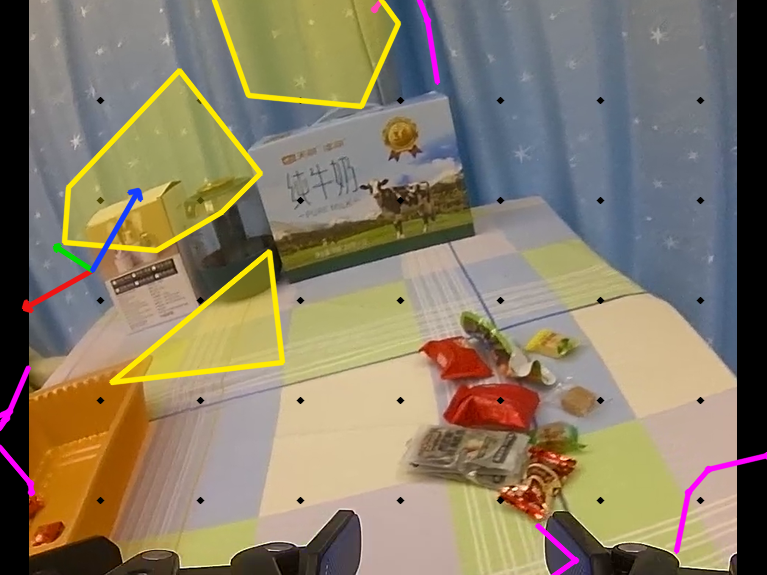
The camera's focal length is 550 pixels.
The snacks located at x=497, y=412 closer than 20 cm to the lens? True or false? False
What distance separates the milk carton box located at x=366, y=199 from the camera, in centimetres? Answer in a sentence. In this image, the depth of the milk carton box located at x=366, y=199 is roughly 74.2 cm.
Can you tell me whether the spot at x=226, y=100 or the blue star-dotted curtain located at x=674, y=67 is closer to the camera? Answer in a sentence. For the spot at x=226, y=100 versus the blue star-dotted curtain located at x=674, y=67, closer to the camera is the blue star-dotted curtain located at x=674, y=67.
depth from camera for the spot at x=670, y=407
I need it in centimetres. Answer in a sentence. The picture puts the spot at x=670, y=407 at a depth of 36.5 cm.
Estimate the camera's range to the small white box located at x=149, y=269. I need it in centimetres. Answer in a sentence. The depth of the small white box located at x=149, y=269 is 75.9 cm.
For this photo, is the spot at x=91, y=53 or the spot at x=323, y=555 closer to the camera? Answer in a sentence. Weighing the spot at x=91, y=53 against the spot at x=323, y=555 for camera distance, the nearer is the spot at x=323, y=555.
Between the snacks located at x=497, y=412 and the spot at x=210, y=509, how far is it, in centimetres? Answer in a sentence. distance from the spot at x=210, y=509 to the snacks located at x=497, y=412 is roughly 24.1 cm
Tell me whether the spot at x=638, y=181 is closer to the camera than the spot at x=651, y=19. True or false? False
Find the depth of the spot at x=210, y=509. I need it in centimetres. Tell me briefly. The spot at x=210, y=509 is at a depth of 40.2 cm.
